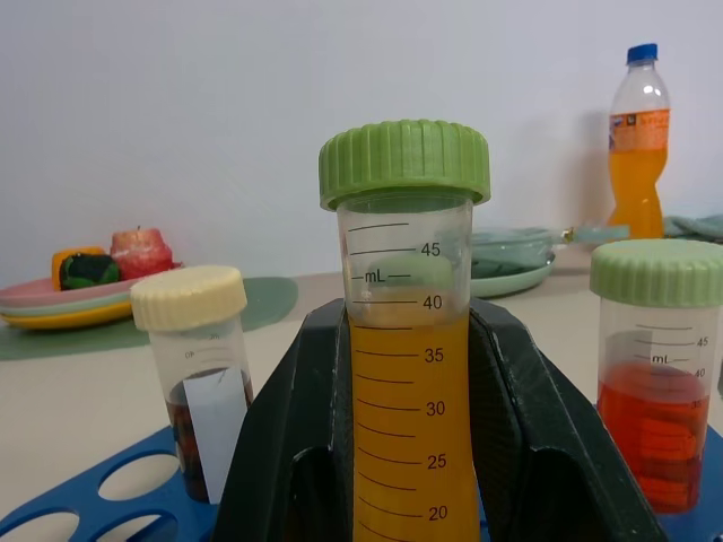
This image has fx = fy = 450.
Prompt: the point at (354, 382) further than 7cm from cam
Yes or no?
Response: Yes.

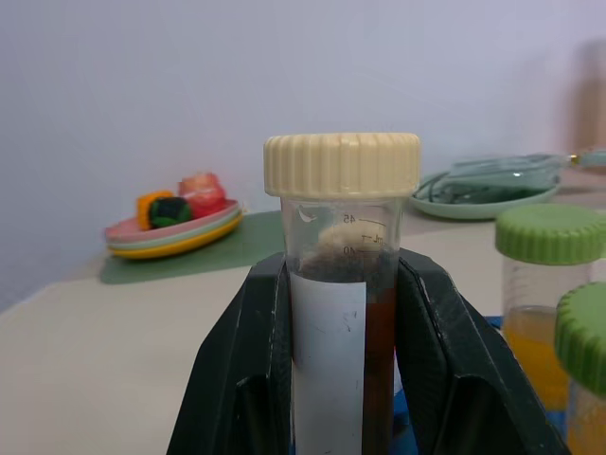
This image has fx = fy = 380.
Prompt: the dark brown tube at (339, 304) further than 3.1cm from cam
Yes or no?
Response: Yes.

